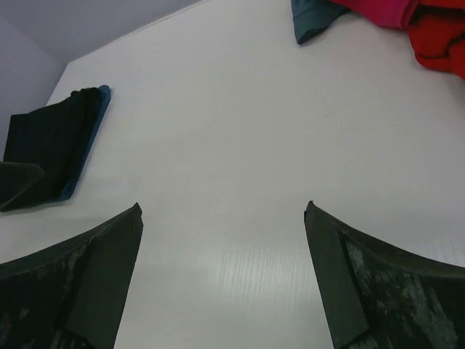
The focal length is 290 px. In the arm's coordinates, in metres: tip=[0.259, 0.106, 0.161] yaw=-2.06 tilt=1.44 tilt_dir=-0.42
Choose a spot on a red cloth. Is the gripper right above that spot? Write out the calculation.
Red cloth: pixel (393, 14)
Where the gripper would land: (303, 270)
Gap right in the picture ≈ 0.143 m
Gap up in the picture ≈ 0.239 m
Picture right, in the arm's axes = (cos(yaw), sin(yaw)) = (cos(-2.06), sin(-2.06)) = (-0.470, -0.883)
Picture up, in the arm's axes = (-sin(yaw), cos(yaw)) = (0.883, -0.470)
Move = gap right × picture right + gap up × picture up = 0.143 × (-0.470, -0.883) + 0.239 × (0.883, -0.470) = (0.144, -0.239) m
Goal = tip + move = (0.259, 0.106) + (0.144, -0.239) = (0.403, -0.133) m
Distance to move = √(0.144² + (-0.239)²) = 0.279 m
Lined up (within 0.02 m)? 0.279 ≥ 0.02, so no
